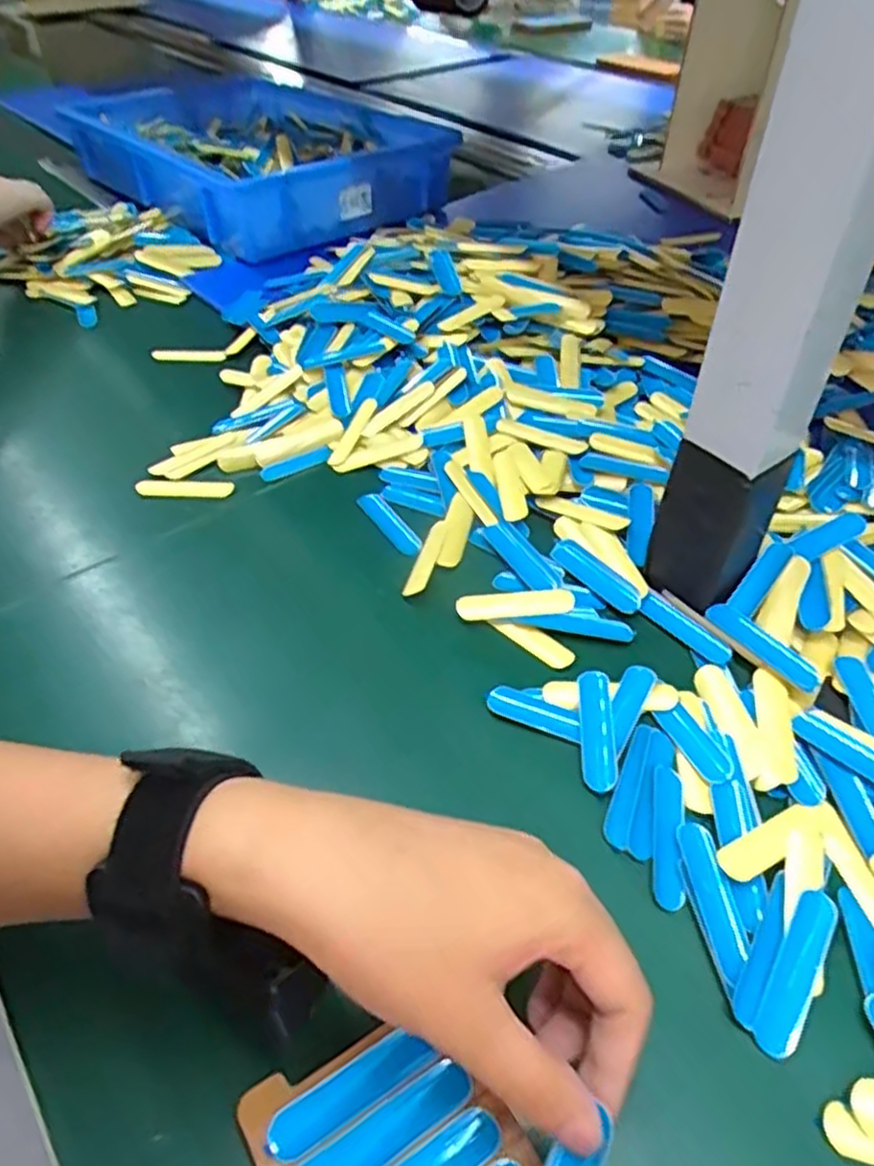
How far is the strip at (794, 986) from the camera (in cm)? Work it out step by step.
Edges: (824, 891), (767, 1055)
True span ≈ 6.3 cm
Span in pixels = √((824 - 767)² + (1055 - 891)²) = 174 px
Focal length ≈ 760 px
Distance = focal length × true span / span in pixels = 760 × 6.3 / 174 = 27.5 cm
